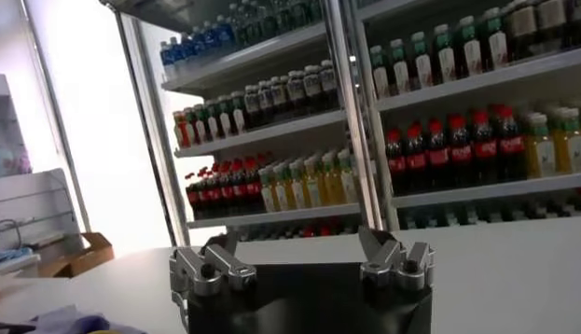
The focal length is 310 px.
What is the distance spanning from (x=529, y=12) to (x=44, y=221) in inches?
143.62

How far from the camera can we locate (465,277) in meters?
0.414

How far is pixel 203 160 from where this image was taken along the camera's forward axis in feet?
6.962

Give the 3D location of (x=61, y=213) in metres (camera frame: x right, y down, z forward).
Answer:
(-2.179, 0.438, 2.915)

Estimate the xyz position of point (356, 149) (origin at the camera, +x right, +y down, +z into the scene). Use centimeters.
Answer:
(22.3, -5.8, 104.1)

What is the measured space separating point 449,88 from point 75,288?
119.9 centimetres

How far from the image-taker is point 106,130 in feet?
8.524

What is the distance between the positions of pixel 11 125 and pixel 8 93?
327 millimetres

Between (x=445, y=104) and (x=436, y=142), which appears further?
(x=445, y=104)

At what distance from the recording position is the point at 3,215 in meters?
2.627

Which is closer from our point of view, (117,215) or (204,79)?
(204,79)

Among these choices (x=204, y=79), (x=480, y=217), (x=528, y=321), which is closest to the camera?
(x=528, y=321)

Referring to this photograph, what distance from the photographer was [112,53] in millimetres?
2449

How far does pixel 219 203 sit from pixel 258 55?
69.0 cm

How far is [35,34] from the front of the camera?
2.773 metres

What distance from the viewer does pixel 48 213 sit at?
2.847m

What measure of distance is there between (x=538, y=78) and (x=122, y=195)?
285.2 cm

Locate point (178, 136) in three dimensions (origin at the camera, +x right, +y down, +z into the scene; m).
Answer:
(-0.555, -0.150, 1.535)

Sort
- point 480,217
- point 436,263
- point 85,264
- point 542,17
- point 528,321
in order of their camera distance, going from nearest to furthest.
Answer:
1. point 528,321
2. point 436,263
3. point 542,17
4. point 480,217
5. point 85,264

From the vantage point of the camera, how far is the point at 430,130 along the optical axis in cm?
107.3

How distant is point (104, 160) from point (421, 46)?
2.627 metres

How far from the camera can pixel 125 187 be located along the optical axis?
2.602 metres

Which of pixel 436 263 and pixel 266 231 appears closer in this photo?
pixel 436 263
